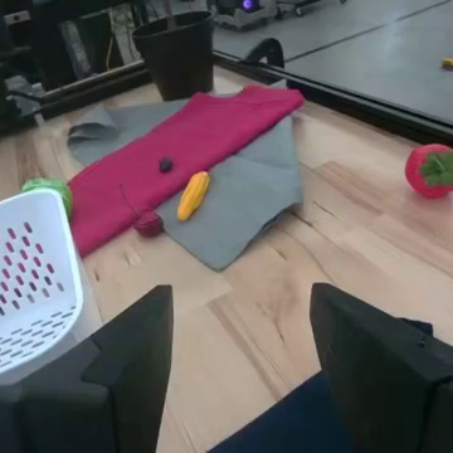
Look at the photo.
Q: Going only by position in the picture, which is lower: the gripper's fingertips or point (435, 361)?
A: point (435, 361)
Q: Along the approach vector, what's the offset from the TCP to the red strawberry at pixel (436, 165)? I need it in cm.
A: roughly 19.5 cm
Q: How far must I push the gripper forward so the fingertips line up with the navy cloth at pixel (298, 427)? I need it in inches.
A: roughly 2.0 in
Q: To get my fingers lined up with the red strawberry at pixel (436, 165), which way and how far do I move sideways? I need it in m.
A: 0.156 m to the right
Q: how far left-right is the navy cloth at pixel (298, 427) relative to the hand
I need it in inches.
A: 1.3 in to the right
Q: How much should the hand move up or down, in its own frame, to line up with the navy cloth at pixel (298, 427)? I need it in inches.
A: 3.8 in down
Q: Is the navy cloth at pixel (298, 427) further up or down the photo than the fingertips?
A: down
